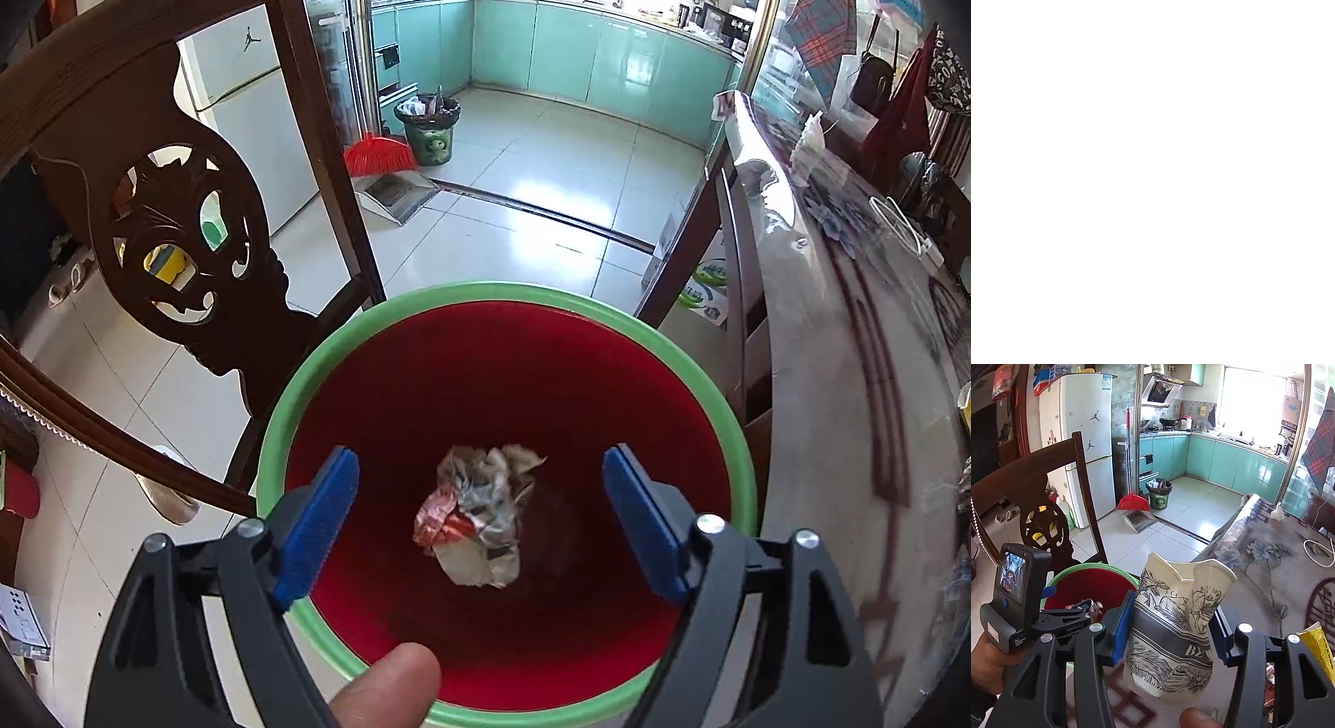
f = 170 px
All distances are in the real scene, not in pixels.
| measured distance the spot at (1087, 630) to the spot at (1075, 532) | 1.67 m |
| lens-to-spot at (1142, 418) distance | 2.03 m |
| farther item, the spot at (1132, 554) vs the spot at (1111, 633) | the spot at (1132, 554) |
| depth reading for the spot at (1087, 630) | 0.07 m |
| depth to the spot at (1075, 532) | 1.57 m |
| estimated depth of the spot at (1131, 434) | 1.25 m |
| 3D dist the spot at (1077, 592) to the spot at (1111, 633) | 0.38 m |
